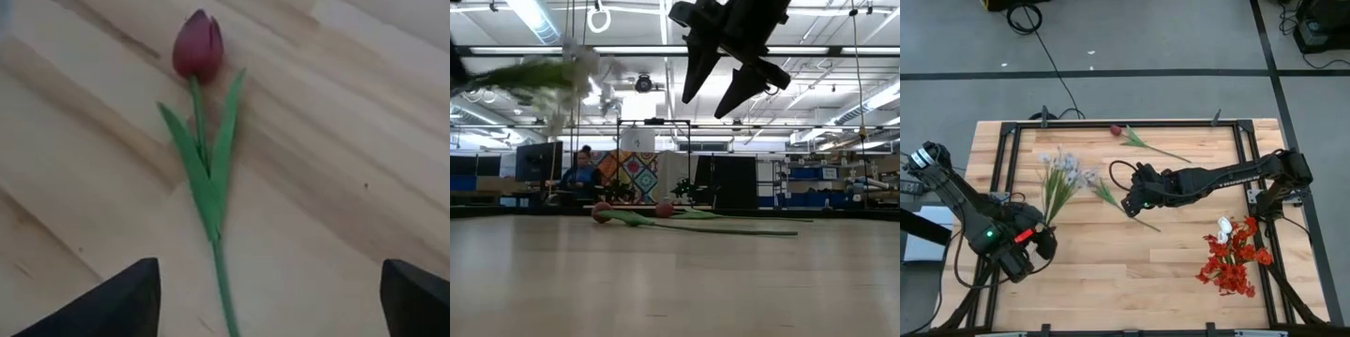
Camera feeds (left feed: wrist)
<question>Tell me the sideways offset of the dark maroon tulip at [200, 47] relative to the end effector.
[A] right: 3.3 cm
[B] left: 3.3 cm</question>
<answer>[B]</answer>
<question>How far past the fingertips, in the pointing direction, is the dark maroon tulip at [200, 47]?
[A] 39.7 cm
[B] 21.9 cm
[C] 72.0 cm</question>
<answer>[B]</answer>
<question>To line the tool tip up with the dark maroon tulip at [200, 47], do you move up or down in the image?
[A] down
[B] up</question>
<answer>[B]</answer>
